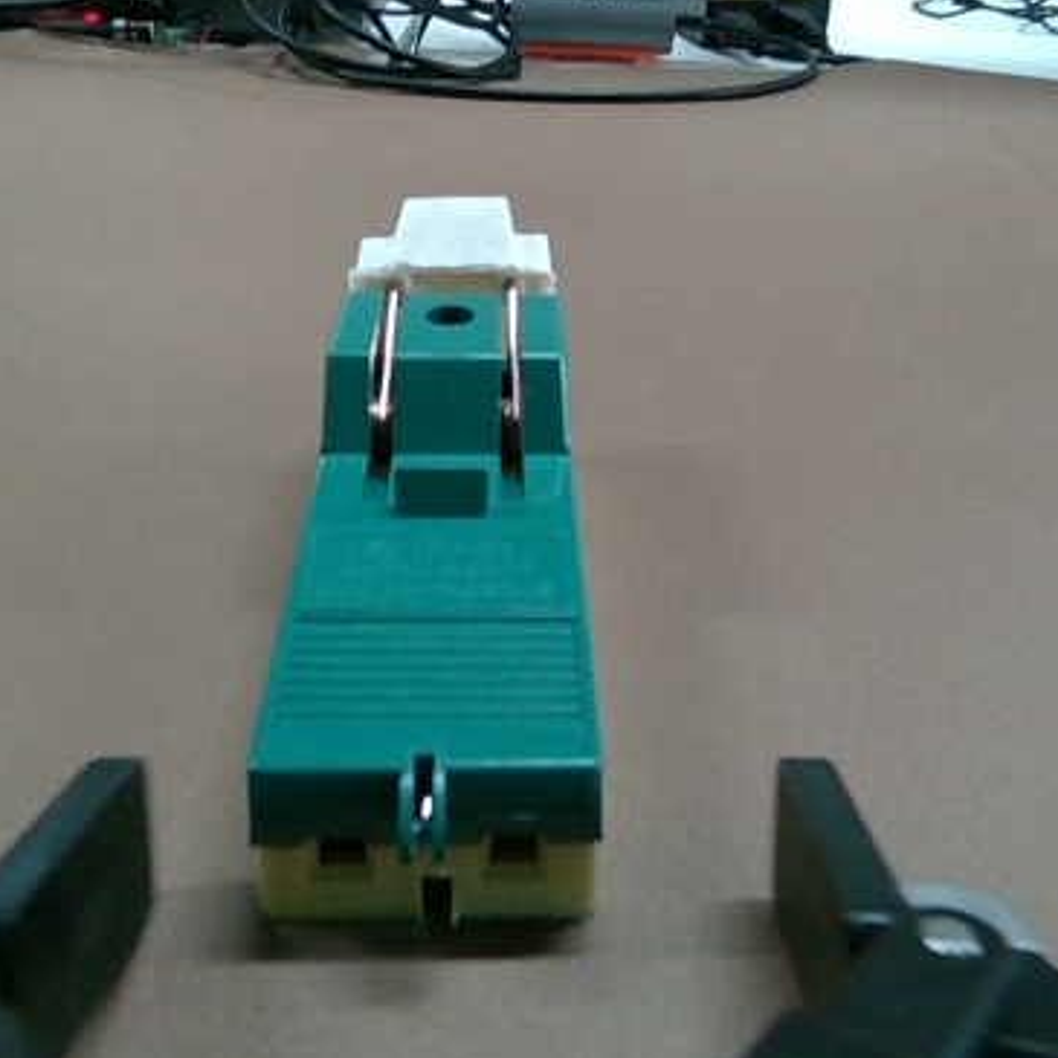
Edge to edge, how wide is the load switch?
A) 26 mm
B) 120 mm
C) 71 mm
D) 43 mm
D

